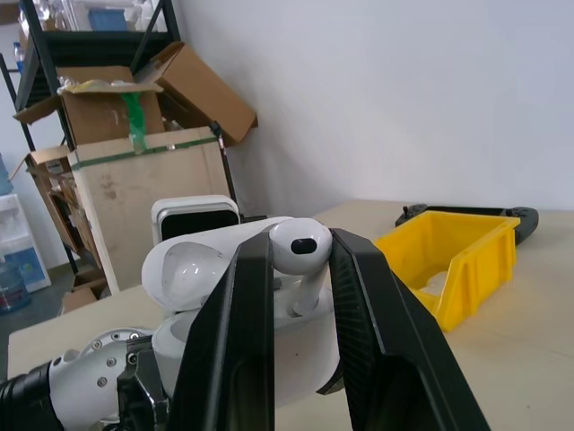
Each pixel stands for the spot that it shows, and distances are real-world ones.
The vector from the point at x=358, y=247 to the point at x=346, y=251 has a length of 0.3cm.
In camera coordinates, the point at x=346, y=251 has a depth of 8.2cm.
Straight-line distance, the point at x=421, y=305 to the point at x=165, y=68: 106.3cm.
The straight-line distance between the point at x=304, y=357 and the point at x=183, y=134 is 99.8cm.
From the camera's viewpoint, the closer of the point at x=183, y=134 and the point at x=358, y=247 is the point at x=358, y=247.
Of the point at x=535, y=227 and the point at x=165, y=68, the one farther from the camera is the point at x=165, y=68.
